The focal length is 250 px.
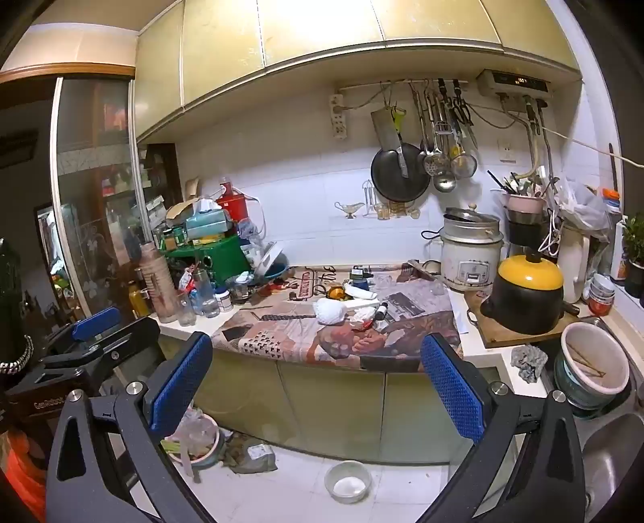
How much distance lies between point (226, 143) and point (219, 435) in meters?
1.465

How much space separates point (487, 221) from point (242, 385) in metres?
1.042

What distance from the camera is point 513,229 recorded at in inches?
27.98

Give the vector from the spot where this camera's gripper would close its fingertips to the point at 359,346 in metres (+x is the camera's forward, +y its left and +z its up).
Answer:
(0.495, -0.116, -0.176)

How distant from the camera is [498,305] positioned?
550 millimetres

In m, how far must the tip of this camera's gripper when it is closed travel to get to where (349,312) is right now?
0.687

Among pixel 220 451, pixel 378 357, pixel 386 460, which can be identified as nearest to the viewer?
pixel 378 357

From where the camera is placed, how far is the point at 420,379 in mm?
581

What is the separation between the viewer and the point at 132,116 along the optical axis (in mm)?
842

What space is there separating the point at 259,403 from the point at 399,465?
0.713 metres

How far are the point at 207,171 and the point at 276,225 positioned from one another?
496 mm

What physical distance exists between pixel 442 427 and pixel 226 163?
1474 millimetres

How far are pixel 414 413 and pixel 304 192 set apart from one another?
97.2 centimetres

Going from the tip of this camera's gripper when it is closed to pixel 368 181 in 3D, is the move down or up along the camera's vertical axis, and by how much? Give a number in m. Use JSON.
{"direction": "up", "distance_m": 0.385}

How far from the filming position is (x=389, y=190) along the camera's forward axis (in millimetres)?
896

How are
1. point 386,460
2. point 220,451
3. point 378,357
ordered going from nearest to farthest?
1. point 378,357
2. point 386,460
3. point 220,451

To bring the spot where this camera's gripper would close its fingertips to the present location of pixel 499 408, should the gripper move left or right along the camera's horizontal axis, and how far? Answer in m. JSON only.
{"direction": "right", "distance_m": 0.061}

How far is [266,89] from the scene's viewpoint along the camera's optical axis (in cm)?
76.3

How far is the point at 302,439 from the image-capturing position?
0.896m

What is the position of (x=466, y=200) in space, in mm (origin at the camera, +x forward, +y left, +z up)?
(855, -621, 268)

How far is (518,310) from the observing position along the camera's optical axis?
1.560 feet

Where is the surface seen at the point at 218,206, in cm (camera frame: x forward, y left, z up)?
(105.2, 43.8, 27.1)

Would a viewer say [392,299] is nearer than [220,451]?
Yes

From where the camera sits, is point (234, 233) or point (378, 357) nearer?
point (378, 357)

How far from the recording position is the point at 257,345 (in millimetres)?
693

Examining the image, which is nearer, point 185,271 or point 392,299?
point 392,299

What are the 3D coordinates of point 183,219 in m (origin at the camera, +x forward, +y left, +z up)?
(1.027, 0.608, 0.215)
